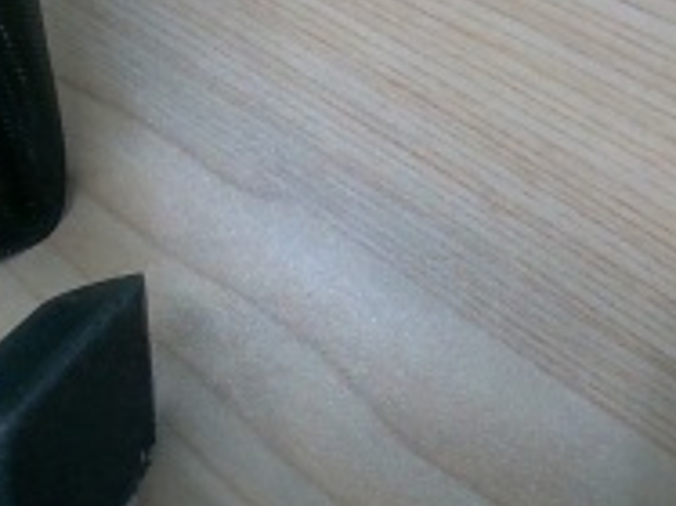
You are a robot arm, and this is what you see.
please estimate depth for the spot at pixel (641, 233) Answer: 116 mm
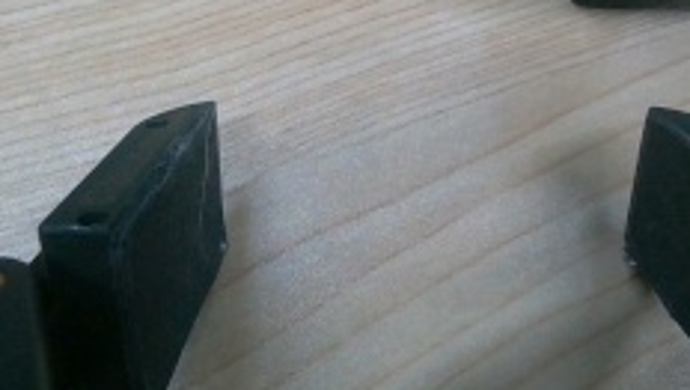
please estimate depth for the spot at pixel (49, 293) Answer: 66 mm
